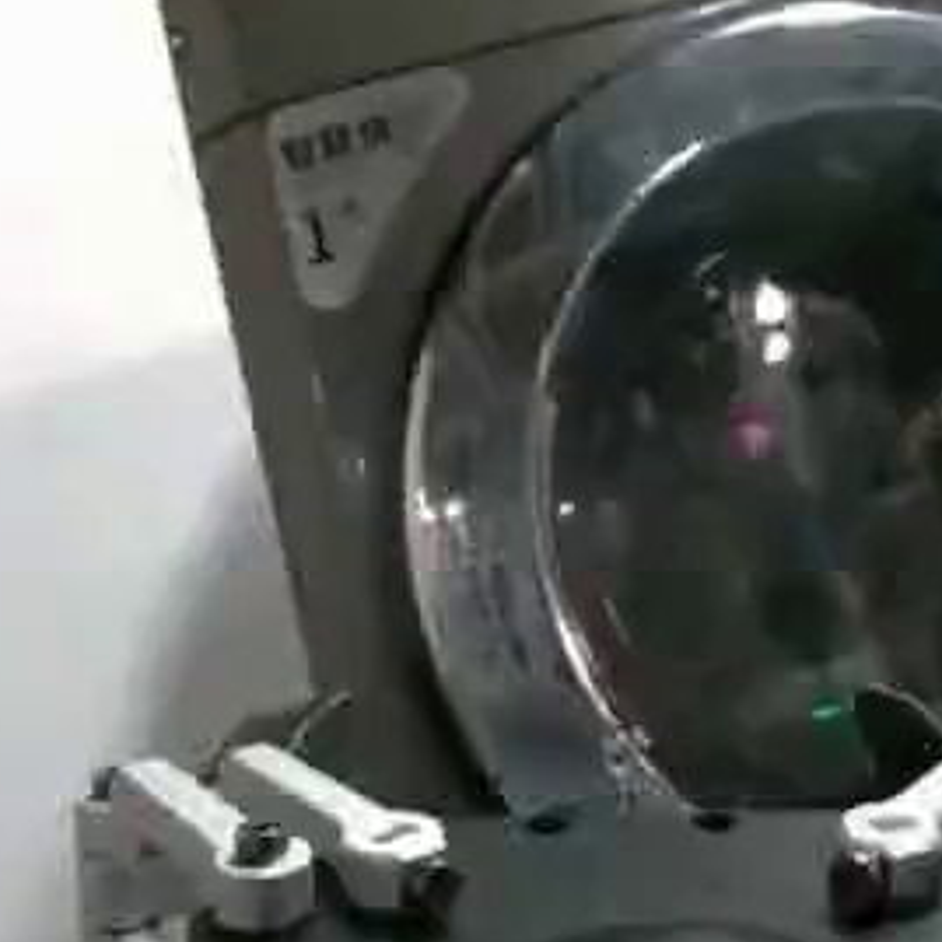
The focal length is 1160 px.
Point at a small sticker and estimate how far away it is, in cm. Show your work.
Pixel: (355, 141)
Endpoints: (269, 122), (399, 198)
Span in pixels = sqrt((399 - 269)^2 + (198 - 122)^2) = 151 px
True span ≈ 8.5 cm
Distance from the camera = focal length * true span / span in pixels = 1160 * 8.5 / 151 = 65.3 cm
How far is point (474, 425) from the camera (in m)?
0.620
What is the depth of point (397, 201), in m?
0.643
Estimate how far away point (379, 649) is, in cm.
63.1
